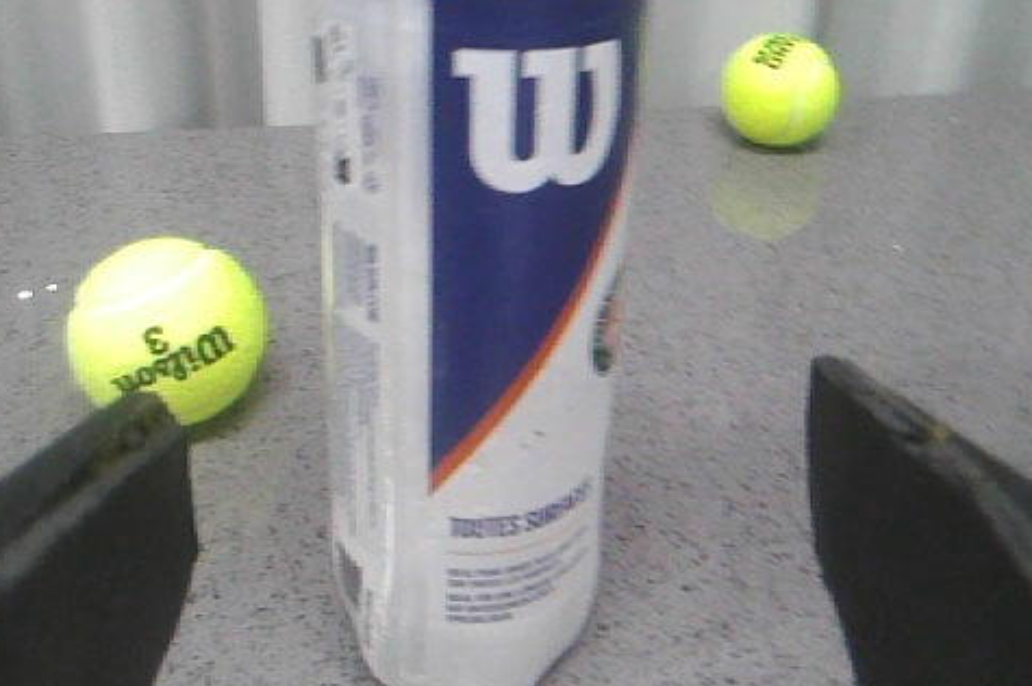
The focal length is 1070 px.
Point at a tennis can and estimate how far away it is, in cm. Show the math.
Position in the image: (483, 302)
Opposite edges: (322, 290), (613, 290)
Apparent span = 613 - 322 = 291 px
True span: about 6.8 cm
Distance = focal length * true span / apparent span = 1070 * 6.8 / 291 = 25.0 cm
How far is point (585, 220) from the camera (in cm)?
22.8
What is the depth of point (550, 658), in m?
0.293
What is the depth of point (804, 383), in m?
0.428
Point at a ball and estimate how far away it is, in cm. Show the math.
Position in the image: (164, 331)
Opposite edges: (70, 307), (265, 348)
Apparent span = sqrt((265 - 70)^2 + (348 - 307)^2) = 199 px
True span: about 6.6 cm
Distance = focal length * true span / apparent span = 1070 * 6.6 / 199 = 35.5 cm
